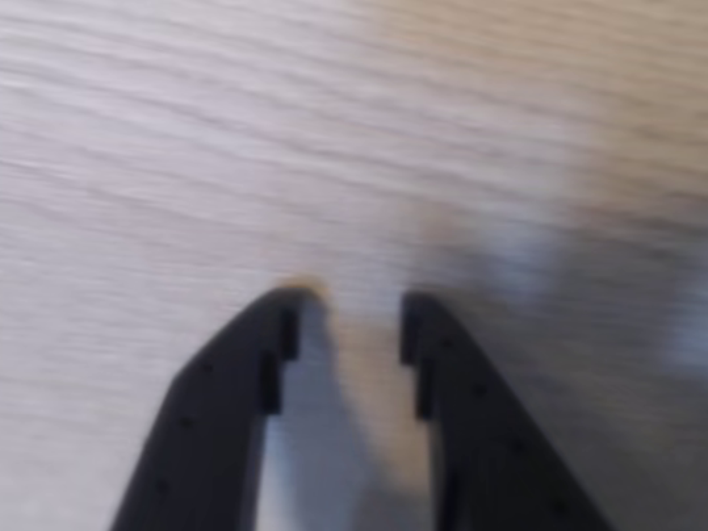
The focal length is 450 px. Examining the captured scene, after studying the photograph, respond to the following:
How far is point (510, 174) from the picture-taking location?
0.109 metres

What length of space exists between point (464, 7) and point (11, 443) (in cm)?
16.2

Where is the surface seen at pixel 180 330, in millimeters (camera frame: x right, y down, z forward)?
(-45, 17, 117)

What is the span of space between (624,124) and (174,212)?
107mm

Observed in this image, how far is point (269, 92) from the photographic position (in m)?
0.105

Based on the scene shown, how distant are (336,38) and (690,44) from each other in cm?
7.8

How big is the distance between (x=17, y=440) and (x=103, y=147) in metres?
0.087

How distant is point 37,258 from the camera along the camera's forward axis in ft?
0.369

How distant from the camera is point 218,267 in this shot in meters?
0.114

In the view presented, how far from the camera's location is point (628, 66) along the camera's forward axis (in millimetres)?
104

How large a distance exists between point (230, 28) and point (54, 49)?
41mm

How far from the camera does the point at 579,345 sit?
0.119 meters

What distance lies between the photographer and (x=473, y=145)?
10.7cm

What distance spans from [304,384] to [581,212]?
0.081 meters

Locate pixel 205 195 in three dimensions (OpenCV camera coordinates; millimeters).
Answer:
(-36, -17, 110)

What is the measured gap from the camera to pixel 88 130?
0.106 metres

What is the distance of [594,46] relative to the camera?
0.337ft

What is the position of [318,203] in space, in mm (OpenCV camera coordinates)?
(-9, -15, 110)
